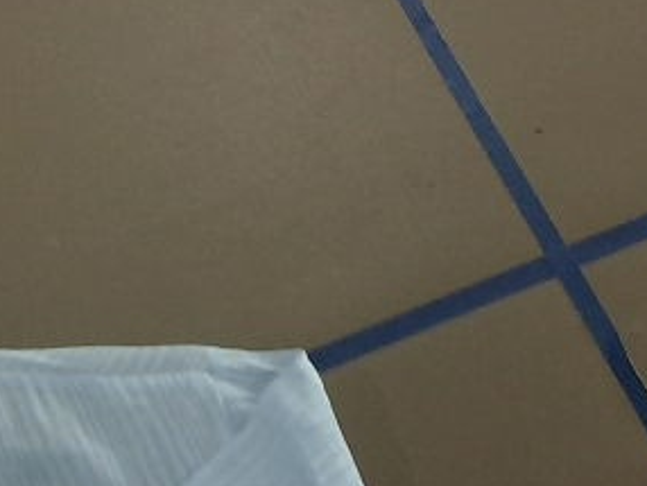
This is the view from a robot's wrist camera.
Q1. What's the depth of the point at (x=268, y=267) in this frame (meters)? Roughly is fine.
A1. 0.44

Q2. Work out how far the point at (x=568, y=75) is from the camera's viewpoint. Report lengths in meters. Roughly is fine.
A2. 0.48

Q3. What distance separates the point at (x=116, y=337) from the camera (meters)? Roughly is fine.
A3. 0.43

Q4. the depth at the point at (x=609, y=5) (meters)? Roughly is fine.
A4. 0.49

Q5. The point at (x=394, y=48) — depth (meters)? Roughly is fine.
A5. 0.48

Q6. So how far away from us is the point at (x=256, y=356) in this picture (meters)? Roughly is fine.
A6. 0.42

